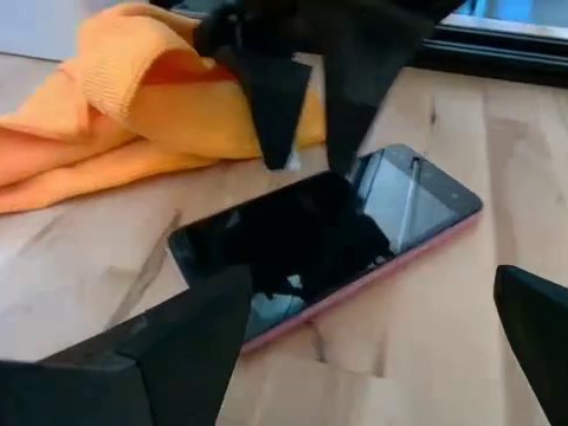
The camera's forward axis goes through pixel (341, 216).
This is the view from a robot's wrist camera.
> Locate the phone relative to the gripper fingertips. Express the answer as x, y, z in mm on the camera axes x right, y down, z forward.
-16, -12, 79
